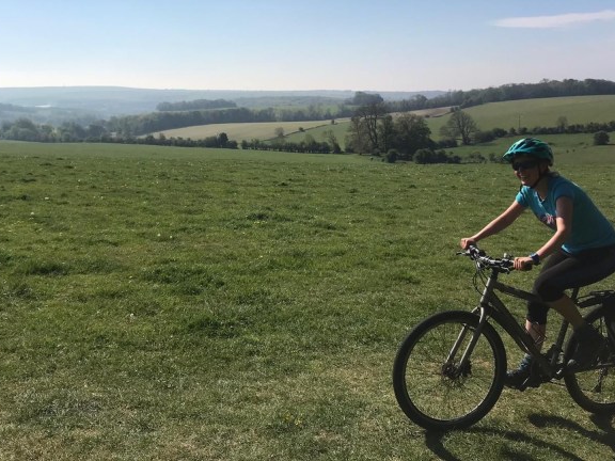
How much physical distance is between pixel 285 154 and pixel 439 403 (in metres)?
49.7

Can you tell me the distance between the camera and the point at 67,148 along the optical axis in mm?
51156

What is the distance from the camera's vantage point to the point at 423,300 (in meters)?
8.36

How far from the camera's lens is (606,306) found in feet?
16.8

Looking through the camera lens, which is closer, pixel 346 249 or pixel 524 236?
pixel 346 249

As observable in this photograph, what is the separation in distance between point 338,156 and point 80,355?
159ft

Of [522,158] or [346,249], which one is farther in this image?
[346,249]

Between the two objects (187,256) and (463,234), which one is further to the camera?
(463,234)

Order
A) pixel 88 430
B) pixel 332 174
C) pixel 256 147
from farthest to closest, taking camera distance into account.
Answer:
pixel 256 147 → pixel 332 174 → pixel 88 430

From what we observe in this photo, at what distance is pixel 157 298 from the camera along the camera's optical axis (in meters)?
7.85

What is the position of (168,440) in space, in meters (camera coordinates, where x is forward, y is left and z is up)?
(4.41, 1.16, -1.75)

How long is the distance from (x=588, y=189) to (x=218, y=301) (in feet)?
63.2

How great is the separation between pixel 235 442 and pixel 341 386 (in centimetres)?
144

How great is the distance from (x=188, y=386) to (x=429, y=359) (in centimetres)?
240

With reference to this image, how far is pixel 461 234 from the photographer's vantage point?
13.6 meters

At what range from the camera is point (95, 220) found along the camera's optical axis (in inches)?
516

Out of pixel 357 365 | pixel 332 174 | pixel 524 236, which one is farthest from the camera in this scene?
pixel 332 174

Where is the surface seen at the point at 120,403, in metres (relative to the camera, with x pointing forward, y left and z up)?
(4.96, 1.76, -1.63)

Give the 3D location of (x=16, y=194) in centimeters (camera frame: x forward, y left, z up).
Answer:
(1585, 880, 108)

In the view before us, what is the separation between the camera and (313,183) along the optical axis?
2195 cm

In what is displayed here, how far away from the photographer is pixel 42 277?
27.8 ft

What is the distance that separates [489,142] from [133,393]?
6537cm

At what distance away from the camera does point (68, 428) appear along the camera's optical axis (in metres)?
4.51
